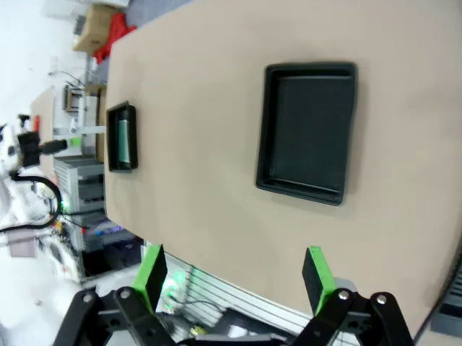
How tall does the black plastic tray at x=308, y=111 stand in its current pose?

approx. 3.0cm

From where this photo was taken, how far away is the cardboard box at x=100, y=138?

approx. 192.2cm

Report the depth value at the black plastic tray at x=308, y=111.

approx. 36.0cm

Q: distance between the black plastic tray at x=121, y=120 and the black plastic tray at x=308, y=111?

approx. 53.8cm

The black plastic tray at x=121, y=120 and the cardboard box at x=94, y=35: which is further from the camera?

the cardboard box

